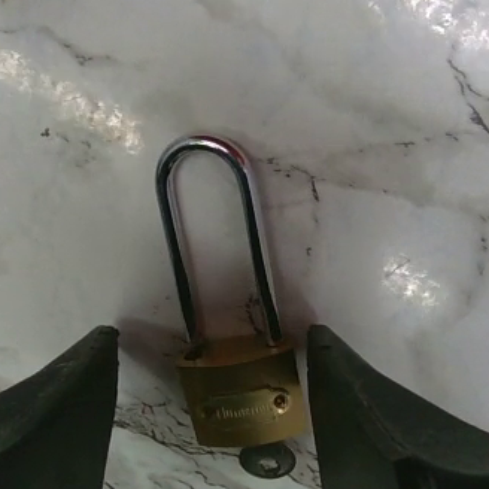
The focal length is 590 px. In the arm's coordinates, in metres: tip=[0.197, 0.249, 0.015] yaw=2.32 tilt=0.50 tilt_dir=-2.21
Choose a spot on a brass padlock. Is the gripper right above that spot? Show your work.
Brass padlock: pixel (239, 380)
Where the gripper would land: (211, 338)
Gap right in the image ≈ 0.007 m
Gap up in the image ≈ -0.008 m
Image right, in the arm's axes = (cos(yaw), sin(yaw)) = (cos(2.32), sin(2.32)) = (-0.681, 0.732)
Image up, in the arm's axes = (-sin(yaw), cos(yaw)) = (-0.732, -0.681)
Move = gap right × image right + gap up × image up = 0.007 × (-0.681, 0.732) + (-0.008) × (-0.732, -0.681) = (0.001, 0.011) m
Target = tip + move = (0.197, 0.249) + (0.001, 0.011) = (0.198, 0.260) m
Distance to move = √(0.001² + 0.011²) = 0.011 m
Lined up (within 0.02 m)? 0.011 < 0.02, so yes
